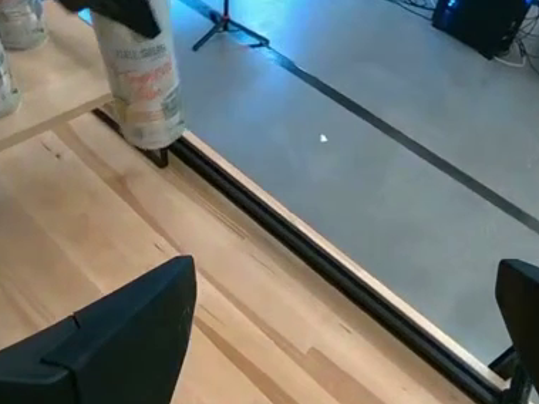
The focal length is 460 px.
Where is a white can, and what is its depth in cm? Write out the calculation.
Position in the image: (140, 59)
Opposite edges: (104, 58), (172, 49)
Size in the image = sqrt((172 - 104)^2 + (58 - 49)^2) = 69 px
Real size: about 5.5 cm
Depth = focal length * real size / size in the image = 460 * 5.5 / 69 = 36.7 cm
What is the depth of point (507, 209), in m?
1.914
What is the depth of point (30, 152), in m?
0.586
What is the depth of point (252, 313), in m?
0.492
